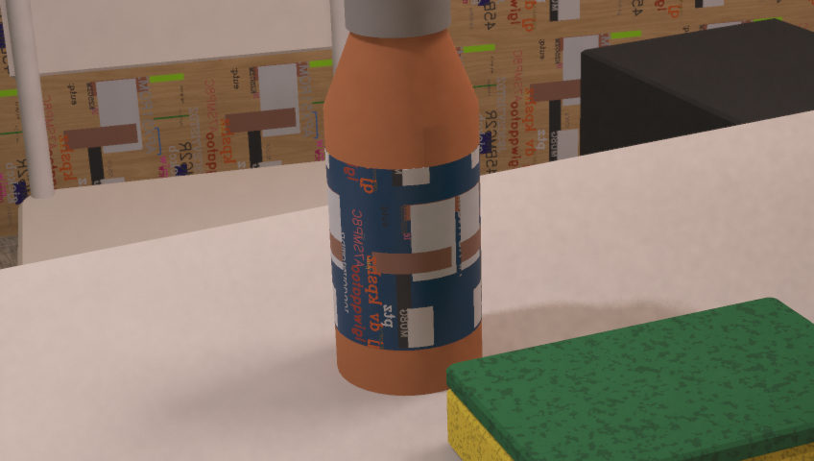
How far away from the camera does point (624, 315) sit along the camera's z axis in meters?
0.50

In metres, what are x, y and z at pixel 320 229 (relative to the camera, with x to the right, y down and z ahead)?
(-0.033, -0.001, 0.580)

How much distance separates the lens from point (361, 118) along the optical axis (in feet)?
1.41

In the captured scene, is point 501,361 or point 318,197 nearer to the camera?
point 501,361

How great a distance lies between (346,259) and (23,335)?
0.403 ft

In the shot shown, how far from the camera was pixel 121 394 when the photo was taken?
0.47 metres

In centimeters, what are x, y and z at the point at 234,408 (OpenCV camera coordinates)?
(-5.1, 5.2, 45.4)

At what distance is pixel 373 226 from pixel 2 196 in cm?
262.6

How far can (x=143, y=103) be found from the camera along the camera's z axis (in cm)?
294.6

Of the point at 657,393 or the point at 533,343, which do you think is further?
the point at 533,343

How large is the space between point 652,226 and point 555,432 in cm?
20.1

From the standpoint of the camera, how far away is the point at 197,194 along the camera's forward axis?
1869mm

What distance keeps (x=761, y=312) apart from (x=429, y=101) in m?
0.11

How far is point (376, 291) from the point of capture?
447 mm

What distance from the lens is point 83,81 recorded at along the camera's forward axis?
2.90 m

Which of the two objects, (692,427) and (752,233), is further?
(752,233)

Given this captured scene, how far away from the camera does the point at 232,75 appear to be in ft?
9.73
